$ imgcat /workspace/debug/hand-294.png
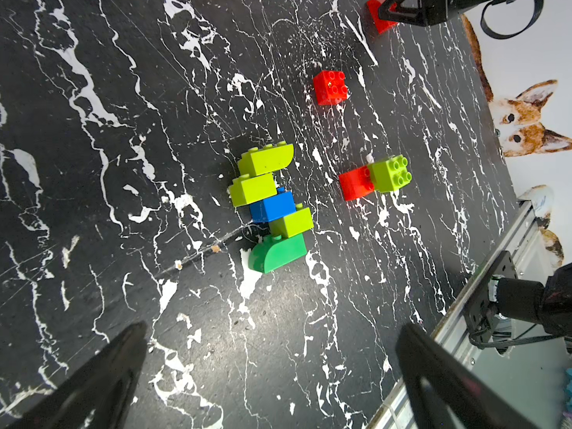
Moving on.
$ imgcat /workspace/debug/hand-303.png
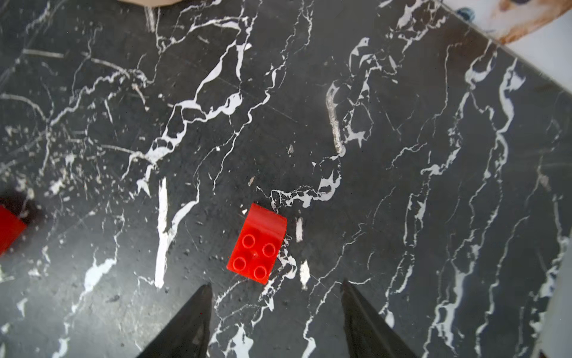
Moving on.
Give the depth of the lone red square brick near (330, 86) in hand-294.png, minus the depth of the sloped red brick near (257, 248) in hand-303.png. 148 mm
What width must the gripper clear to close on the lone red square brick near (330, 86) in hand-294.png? 36 mm
